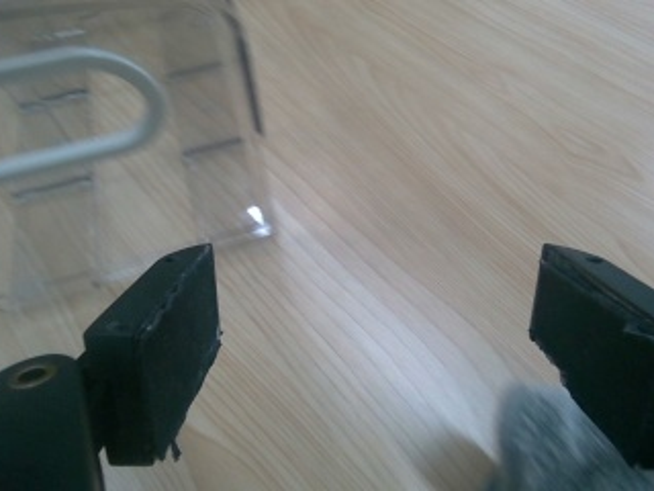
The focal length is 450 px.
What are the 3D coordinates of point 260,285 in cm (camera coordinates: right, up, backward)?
(-3.5, -2.1, -23.4)

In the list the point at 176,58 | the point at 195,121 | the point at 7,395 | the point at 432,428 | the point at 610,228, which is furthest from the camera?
the point at 176,58

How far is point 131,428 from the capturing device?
0.221ft

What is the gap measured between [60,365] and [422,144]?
25.0 cm

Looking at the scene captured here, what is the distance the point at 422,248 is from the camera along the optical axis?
24.2 cm

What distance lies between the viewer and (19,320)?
9.05 inches

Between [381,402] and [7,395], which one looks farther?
[381,402]

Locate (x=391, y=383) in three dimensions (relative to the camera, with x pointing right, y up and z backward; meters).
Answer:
(0.030, -0.064, -0.207)

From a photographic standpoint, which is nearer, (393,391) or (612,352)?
(612,352)

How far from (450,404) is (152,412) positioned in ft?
0.54

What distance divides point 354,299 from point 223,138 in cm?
13.9

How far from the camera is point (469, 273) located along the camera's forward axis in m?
0.23

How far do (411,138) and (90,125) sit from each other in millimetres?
212

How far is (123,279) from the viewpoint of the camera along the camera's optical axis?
23.9 centimetres

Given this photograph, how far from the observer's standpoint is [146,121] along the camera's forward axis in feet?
0.52

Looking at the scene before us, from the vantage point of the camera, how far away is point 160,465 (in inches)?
7.60

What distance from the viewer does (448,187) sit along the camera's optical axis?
0.26 m

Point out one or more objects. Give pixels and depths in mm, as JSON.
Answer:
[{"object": "organizer", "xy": [58, 154], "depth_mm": 161}]
